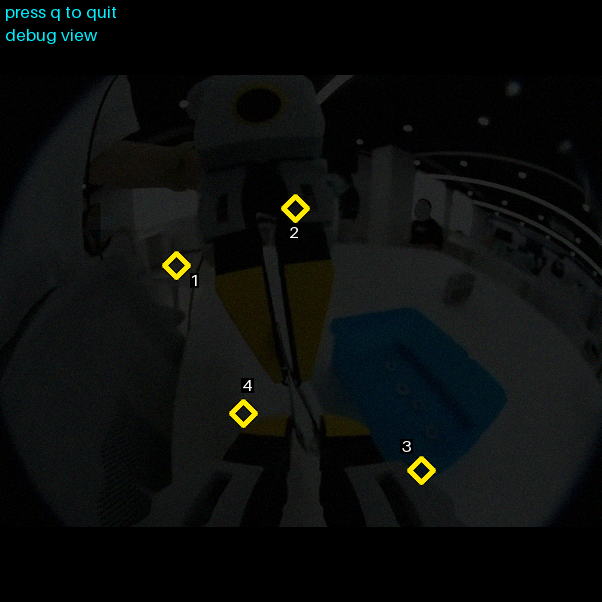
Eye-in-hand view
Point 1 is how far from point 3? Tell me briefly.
It comes to 390.6 centimetres.
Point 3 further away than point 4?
no
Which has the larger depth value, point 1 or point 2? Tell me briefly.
Point 1 is the more distant one.
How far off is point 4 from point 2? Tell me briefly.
The distance is about 16.8 centimetres.
